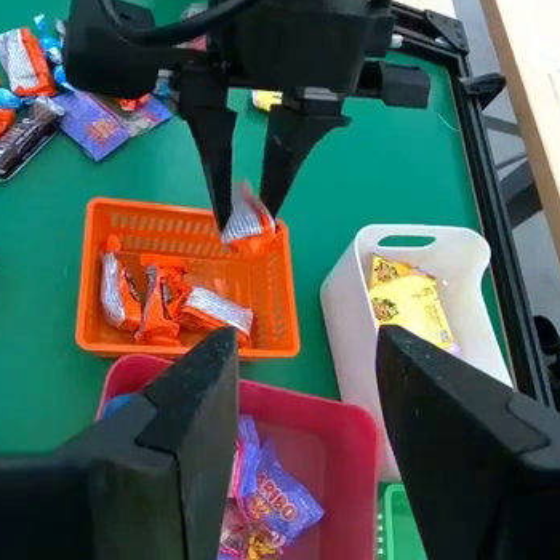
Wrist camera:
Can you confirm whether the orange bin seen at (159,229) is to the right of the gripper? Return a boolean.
false
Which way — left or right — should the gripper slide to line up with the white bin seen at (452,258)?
right
